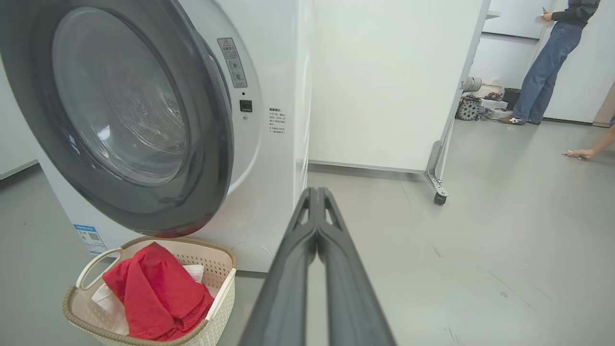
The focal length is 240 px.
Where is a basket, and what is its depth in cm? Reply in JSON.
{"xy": [86, 315], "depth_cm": 37.8}
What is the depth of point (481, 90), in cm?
238.7
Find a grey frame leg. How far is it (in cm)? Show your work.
Pixel: (434, 180)
Opposite edges: (432, 147), (438, 204)
Apparent size = √((438 - 432)² + (204 - 147)²) = 57 px
Real size ≈ 23.5 cm
Distance = focal length · real size / apparent size = 240 · 23.5 / 57 = 98.9 cm
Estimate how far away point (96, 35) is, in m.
0.361
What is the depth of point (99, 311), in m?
0.398
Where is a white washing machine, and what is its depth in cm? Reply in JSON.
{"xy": [125, 55], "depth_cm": 38.4}
